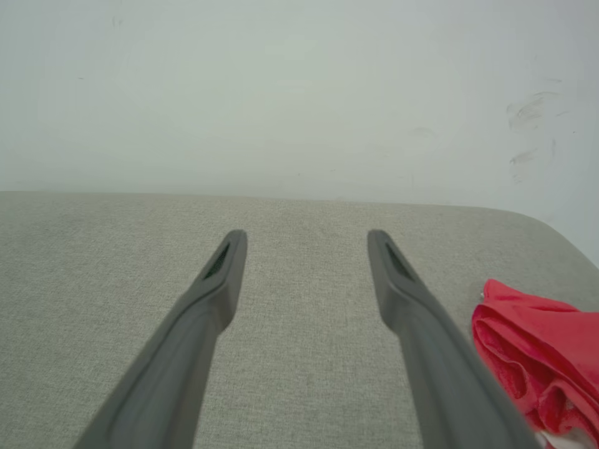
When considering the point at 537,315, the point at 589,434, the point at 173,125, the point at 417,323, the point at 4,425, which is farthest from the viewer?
the point at 173,125

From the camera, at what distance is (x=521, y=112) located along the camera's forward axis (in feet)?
1.76

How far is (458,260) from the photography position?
13.83 inches

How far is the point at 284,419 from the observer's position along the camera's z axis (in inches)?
8.43

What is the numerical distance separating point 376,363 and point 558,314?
0.548 feet

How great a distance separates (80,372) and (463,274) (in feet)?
1.22

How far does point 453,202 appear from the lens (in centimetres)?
65.0

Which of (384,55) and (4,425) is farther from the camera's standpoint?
(384,55)

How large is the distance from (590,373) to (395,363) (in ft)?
0.43

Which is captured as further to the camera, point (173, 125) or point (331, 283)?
point (173, 125)

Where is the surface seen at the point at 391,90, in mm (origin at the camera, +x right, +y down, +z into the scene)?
(165, -241, 541)

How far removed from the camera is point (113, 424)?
5.2cm

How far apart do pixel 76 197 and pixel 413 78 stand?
24.26 inches

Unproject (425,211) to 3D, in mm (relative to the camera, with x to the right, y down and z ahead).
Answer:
(189, -21, 455)

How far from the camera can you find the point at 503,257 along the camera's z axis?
0.36 meters

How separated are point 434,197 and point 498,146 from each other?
0.497ft

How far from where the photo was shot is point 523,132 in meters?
0.56

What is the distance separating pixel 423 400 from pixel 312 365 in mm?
195

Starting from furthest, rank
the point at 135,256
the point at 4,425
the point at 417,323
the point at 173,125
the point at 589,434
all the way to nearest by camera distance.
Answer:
the point at 173,125 → the point at 135,256 → the point at 4,425 → the point at 589,434 → the point at 417,323

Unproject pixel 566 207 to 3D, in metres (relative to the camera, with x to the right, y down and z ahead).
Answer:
(0.570, -0.035, 0.627)

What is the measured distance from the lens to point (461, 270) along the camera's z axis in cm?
33.6

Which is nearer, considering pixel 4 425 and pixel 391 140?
pixel 4 425

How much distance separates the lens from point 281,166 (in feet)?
2.10
